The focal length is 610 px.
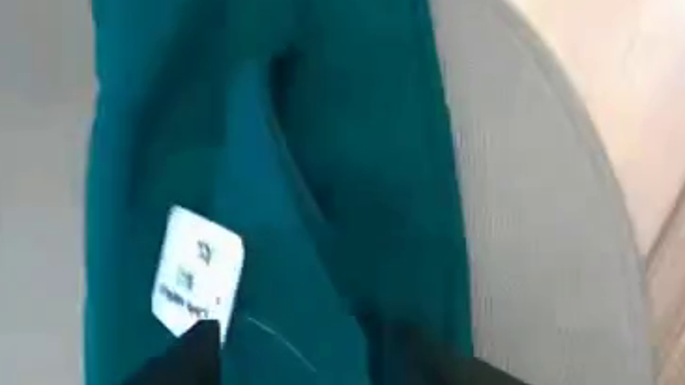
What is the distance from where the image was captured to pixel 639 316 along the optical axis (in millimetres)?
171

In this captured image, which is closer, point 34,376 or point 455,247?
point 455,247

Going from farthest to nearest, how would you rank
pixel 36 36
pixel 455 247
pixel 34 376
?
pixel 36 36
pixel 34 376
pixel 455 247

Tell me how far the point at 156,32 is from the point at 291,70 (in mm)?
51

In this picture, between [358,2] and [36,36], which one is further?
[36,36]

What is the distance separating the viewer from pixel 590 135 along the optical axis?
186 mm

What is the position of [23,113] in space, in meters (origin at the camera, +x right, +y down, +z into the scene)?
(-0.128, -0.033, 0.231)

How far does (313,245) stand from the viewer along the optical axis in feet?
0.549

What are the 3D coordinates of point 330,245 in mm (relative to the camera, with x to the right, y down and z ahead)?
(-4, 15, 169)

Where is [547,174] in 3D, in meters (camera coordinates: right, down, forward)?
(0.057, -0.005, 0.185)

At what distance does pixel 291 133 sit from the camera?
18.3 cm

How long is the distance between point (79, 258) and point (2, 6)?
120 mm

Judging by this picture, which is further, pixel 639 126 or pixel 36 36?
pixel 36 36

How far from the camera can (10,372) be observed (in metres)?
0.204

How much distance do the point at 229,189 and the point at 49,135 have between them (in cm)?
9.5

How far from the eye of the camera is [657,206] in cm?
17.7

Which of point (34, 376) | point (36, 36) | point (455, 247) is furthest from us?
point (36, 36)

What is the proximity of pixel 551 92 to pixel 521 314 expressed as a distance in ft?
0.216

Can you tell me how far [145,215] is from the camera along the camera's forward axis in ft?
0.624

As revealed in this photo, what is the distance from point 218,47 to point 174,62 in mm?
16

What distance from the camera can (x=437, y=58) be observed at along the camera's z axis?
0.638 ft

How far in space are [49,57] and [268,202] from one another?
0.419 ft

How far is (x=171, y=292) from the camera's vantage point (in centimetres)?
18.1
